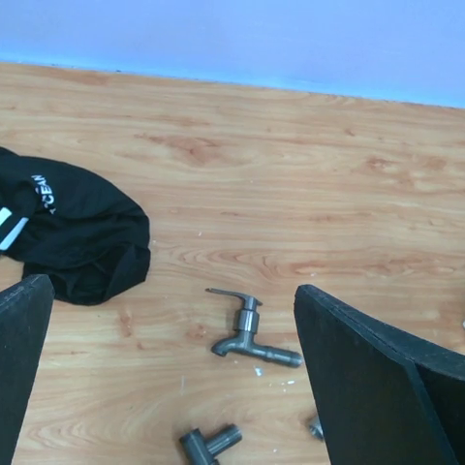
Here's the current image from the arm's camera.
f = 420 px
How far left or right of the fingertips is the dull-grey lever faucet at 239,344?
right by 7.5 centimetres
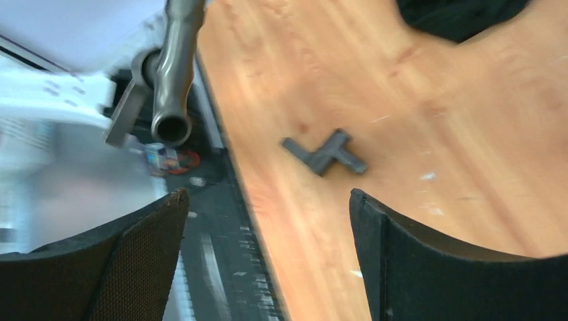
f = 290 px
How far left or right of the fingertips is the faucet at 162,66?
left by 5.9 centimetres
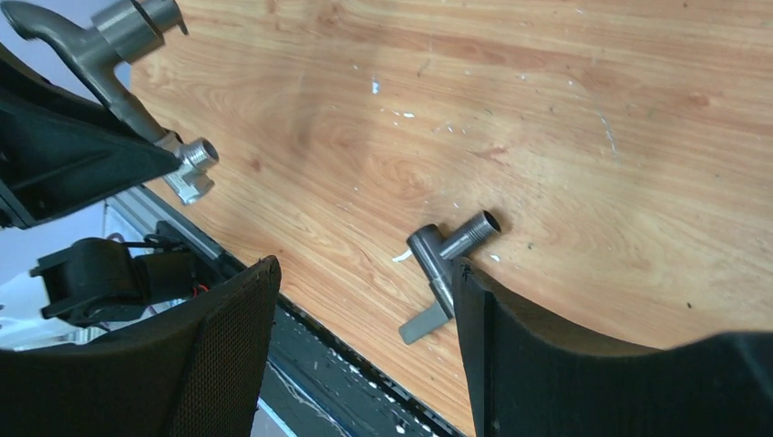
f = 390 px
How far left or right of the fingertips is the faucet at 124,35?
left by 13.9 centimetres
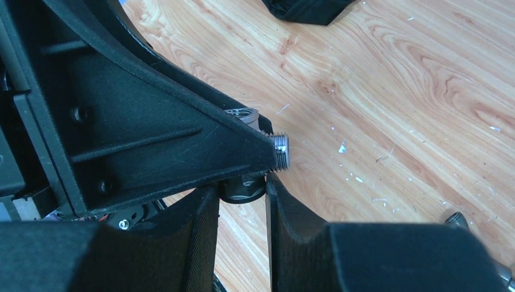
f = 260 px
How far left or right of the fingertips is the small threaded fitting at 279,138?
right by 1.7 centimetres
